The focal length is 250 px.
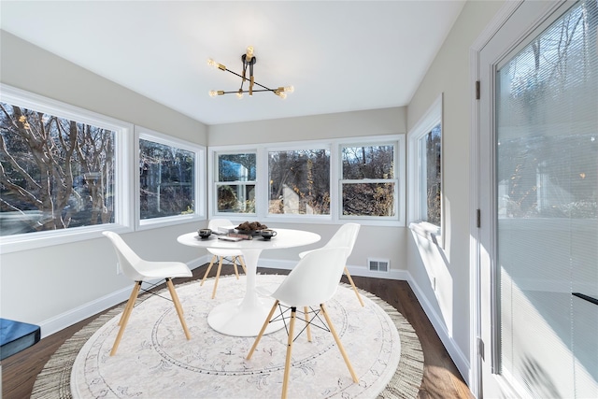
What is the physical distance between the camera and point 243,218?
4.33 meters

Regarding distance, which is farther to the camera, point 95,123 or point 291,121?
point 291,121

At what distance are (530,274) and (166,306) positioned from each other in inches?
113

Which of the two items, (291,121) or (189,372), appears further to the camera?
(291,121)

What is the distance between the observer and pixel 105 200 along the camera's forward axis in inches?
113

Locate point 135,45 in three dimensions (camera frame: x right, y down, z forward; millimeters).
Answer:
(-1395, -1311, 2111)

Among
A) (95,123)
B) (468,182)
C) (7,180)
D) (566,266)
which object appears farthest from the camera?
(95,123)

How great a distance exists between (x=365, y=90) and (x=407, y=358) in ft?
8.97

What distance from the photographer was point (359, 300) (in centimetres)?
265

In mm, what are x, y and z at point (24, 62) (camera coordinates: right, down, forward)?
(-2283, -1144, 2066)

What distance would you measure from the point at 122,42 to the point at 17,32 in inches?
30.2

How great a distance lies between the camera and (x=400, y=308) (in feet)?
8.45

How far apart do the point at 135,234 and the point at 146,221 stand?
0.30 m

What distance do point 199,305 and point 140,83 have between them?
8.38 ft

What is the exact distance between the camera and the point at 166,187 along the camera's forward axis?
3742 millimetres

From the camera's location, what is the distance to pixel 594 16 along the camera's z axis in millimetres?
821

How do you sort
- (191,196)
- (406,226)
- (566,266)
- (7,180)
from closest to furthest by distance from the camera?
(566,266)
(7,180)
(406,226)
(191,196)

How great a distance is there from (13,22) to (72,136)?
100cm

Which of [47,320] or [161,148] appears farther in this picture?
[161,148]

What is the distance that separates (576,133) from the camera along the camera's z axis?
905mm

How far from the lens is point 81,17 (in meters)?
1.80

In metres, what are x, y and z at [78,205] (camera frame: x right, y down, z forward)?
(-2.31, 0.06, 2.61)

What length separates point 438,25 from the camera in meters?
1.87
